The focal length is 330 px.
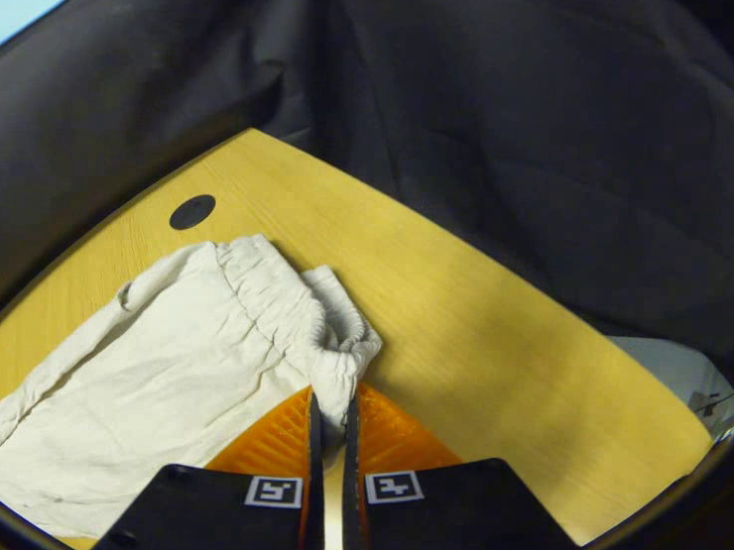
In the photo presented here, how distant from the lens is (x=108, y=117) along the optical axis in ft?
0.73

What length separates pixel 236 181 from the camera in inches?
11.87

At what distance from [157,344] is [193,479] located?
0.15 meters

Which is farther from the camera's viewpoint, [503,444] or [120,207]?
[120,207]

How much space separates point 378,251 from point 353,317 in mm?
70

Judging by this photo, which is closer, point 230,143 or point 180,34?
point 180,34

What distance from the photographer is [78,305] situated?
0.752 feet

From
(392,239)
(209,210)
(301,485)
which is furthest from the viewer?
(209,210)

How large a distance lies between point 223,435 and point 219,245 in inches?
5.81

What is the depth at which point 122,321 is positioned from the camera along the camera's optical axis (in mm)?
187

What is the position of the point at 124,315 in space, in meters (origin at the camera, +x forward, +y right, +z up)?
(0.186, -0.180, -0.039)

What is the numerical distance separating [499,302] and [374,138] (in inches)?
16.67

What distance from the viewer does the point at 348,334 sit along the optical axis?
167mm

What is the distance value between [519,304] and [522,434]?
0.09 metres

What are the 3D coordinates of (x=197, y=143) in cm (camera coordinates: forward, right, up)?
(34.0, -21.9, 19.6)

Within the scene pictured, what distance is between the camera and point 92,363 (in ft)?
0.55

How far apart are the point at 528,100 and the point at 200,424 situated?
19.16 inches

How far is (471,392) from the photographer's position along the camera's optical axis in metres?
0.16

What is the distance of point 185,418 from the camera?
0.478 feet

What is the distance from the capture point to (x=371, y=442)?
0.10m

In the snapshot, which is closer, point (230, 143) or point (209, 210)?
point (209, 210)

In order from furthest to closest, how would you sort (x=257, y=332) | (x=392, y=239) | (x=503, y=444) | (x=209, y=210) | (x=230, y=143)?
(x=230, y=143)
(x=209, y=210)
(x=392, y=239)
(x=257, y=332)
(x=503, y=444)

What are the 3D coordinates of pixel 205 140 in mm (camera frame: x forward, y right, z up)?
(346, -210, 203)
